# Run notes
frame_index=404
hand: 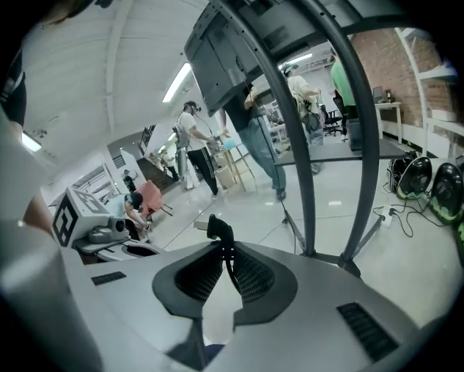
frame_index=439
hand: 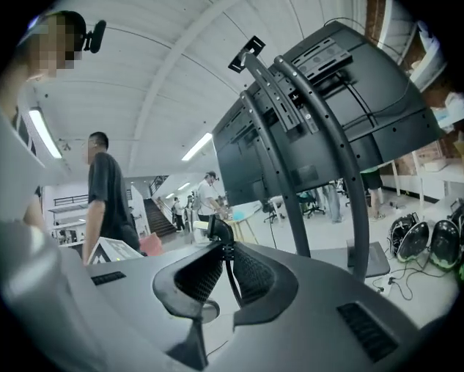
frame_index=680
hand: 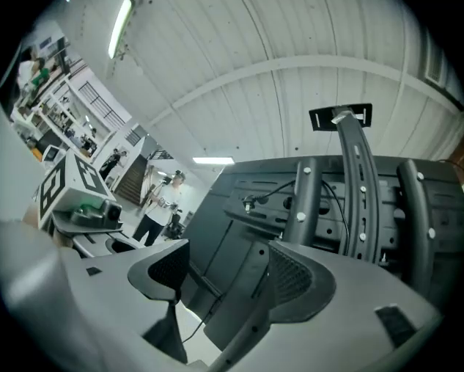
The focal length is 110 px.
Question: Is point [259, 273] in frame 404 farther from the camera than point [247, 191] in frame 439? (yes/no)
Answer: No

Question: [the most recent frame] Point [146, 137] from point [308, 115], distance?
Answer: 680.2 centimetres

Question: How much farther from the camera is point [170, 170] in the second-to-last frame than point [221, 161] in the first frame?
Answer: 173.7 centimetres

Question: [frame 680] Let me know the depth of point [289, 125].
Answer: 142.3 centimetres

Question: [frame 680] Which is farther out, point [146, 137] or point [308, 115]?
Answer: Point [146, 137]

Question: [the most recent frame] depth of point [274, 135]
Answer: 168.3 centimetres

